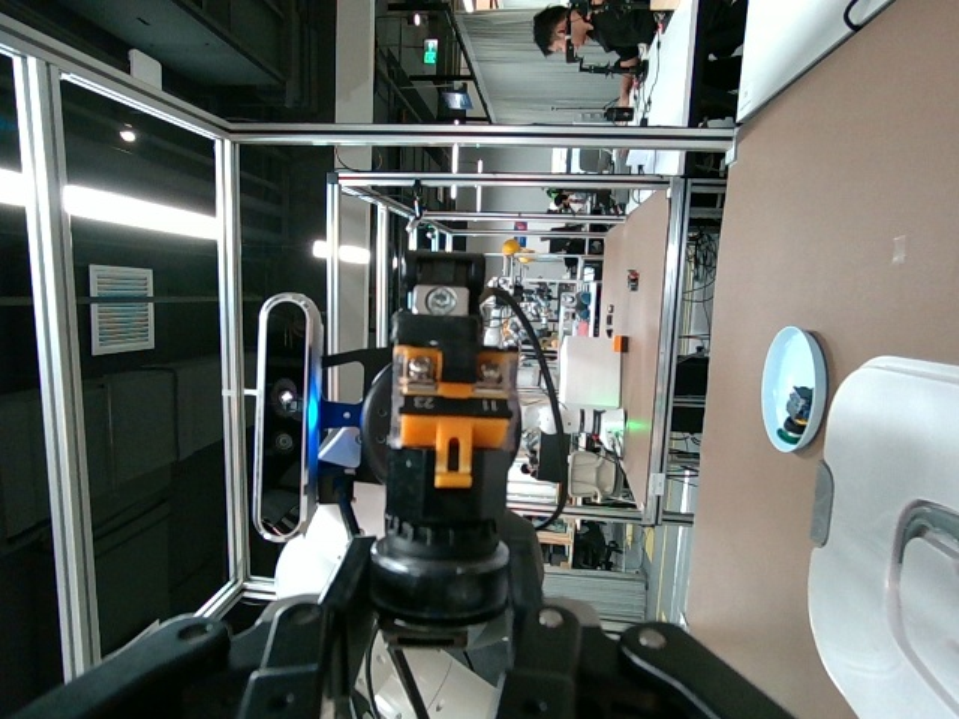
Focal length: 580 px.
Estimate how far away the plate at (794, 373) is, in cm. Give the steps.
Real size ≈ 16.9 cm
Edges: (794, 327), (794, 450)
Size in the image = 450 - 327 = 123 px
Distance from the camera = focal length × real size / size in the image = 580 × 16.9 / 123 = 79.7 cm
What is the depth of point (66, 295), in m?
0.92
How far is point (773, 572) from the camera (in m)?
0.87
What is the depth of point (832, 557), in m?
0.39
